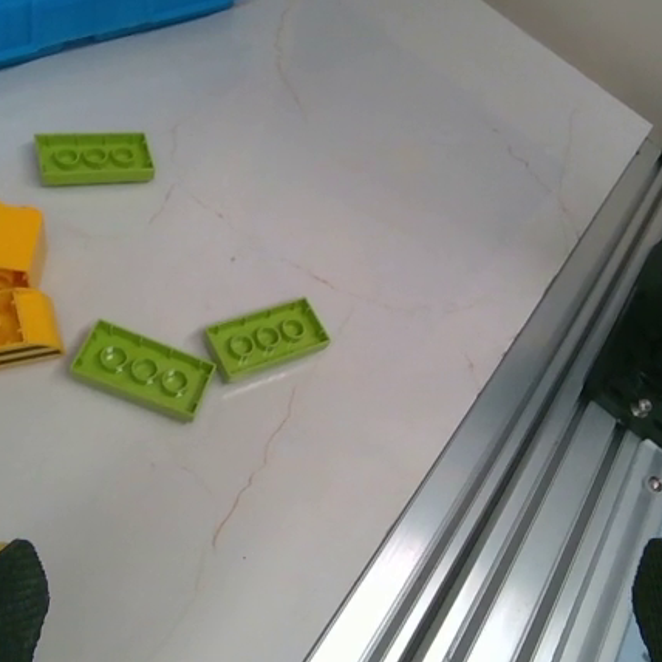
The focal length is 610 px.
Q: I'd like the real length of the lime green lego near x=118, y=156, please.
A: Approximately 64 mm
Q: distance from camera to the green brick near x=135, y=368?
A: Approximately 305 mm
Q: Estimate the distance between the camera and the lime green lego near x=118, y=156.
A: Approximately 369 mm
Q: In the real world, how long is the green brick near x=135, y=368?
A: Approximately 64 mm
